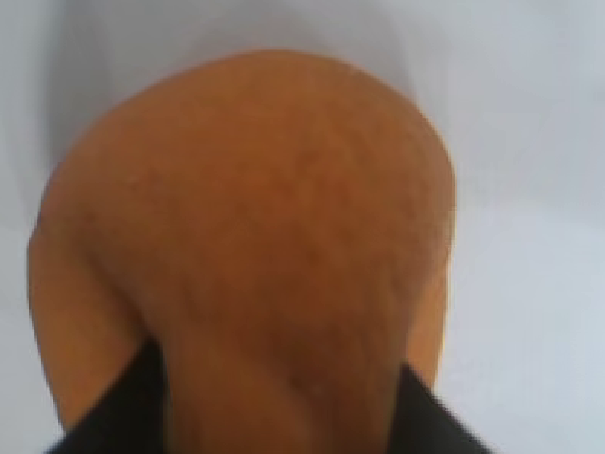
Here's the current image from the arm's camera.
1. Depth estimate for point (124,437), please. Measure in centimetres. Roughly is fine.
8 centimetres
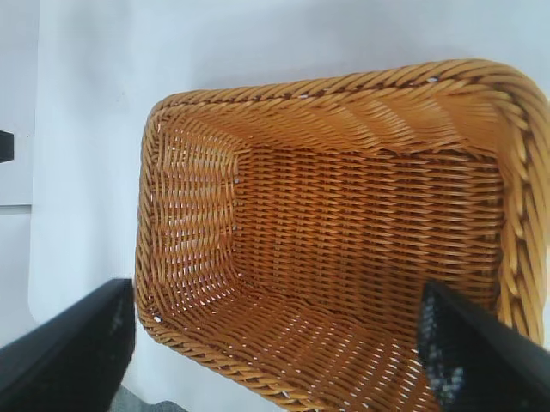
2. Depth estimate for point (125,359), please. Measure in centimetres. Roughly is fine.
11 centimetres
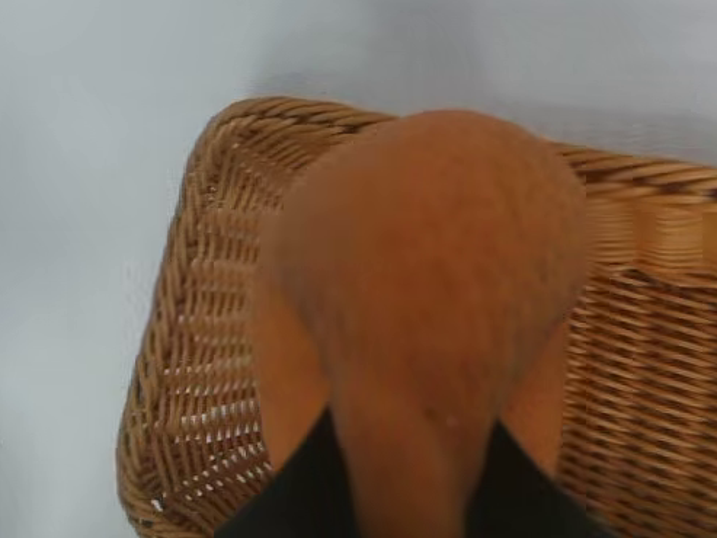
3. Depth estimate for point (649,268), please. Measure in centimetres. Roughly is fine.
28 centimetres
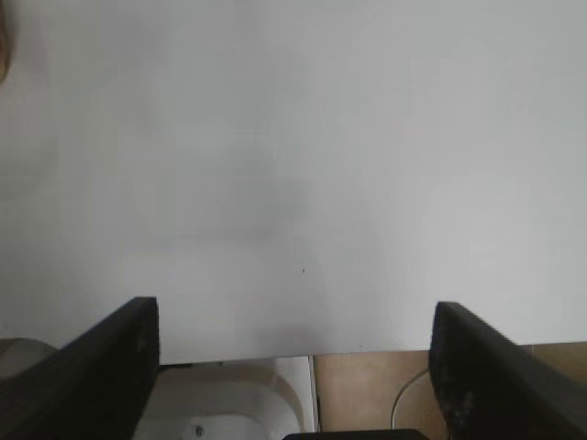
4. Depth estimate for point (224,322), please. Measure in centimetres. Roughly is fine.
29 centimetres
